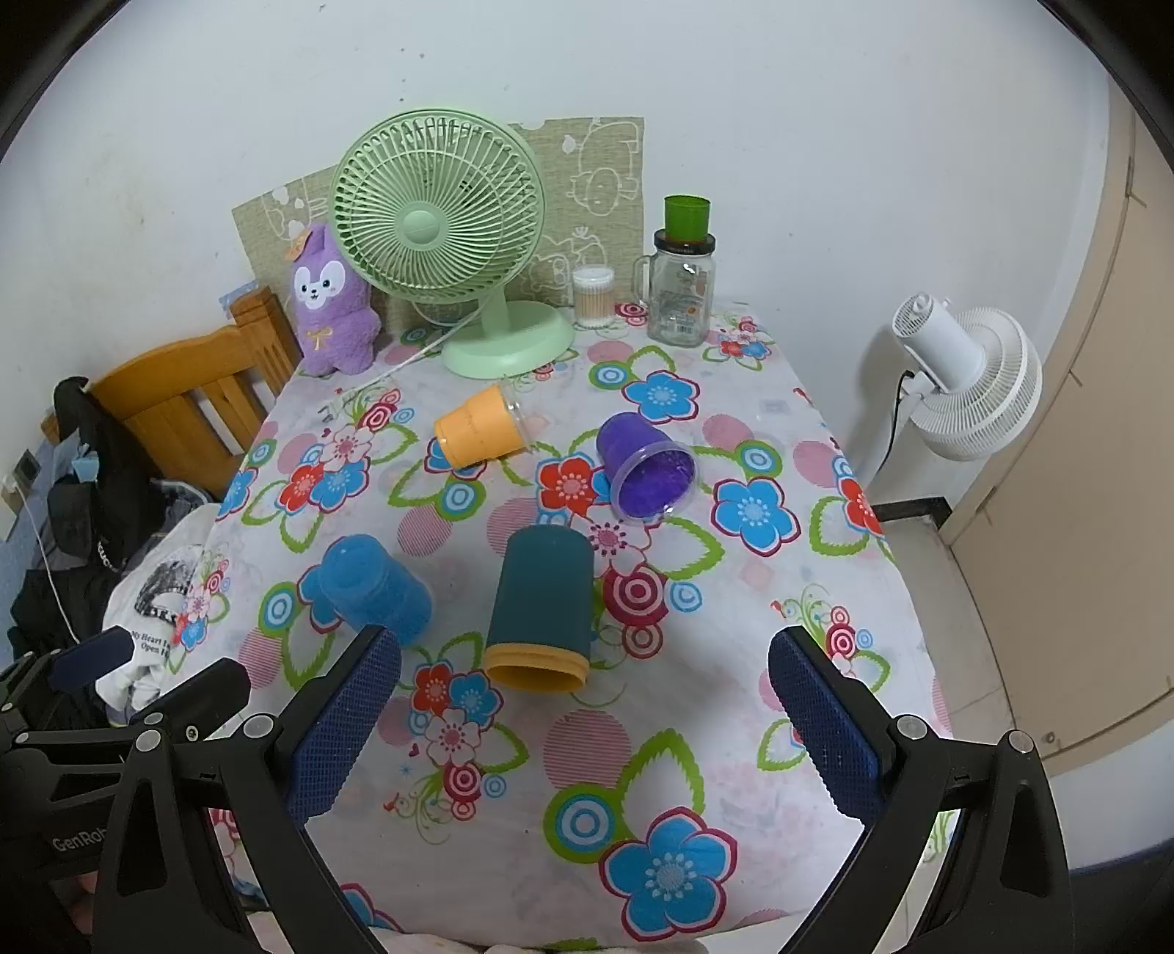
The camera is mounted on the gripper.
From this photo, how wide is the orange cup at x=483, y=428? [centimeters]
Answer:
5.8 cm.
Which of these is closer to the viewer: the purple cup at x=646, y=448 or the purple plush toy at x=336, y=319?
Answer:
The purple cup.
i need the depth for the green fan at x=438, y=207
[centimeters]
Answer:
31.9 cm.
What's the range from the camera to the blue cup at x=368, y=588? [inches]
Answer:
10.4 in.
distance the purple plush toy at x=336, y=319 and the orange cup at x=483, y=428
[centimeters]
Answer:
32.4 cm.
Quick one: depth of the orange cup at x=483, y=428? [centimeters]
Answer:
39.3 cm.
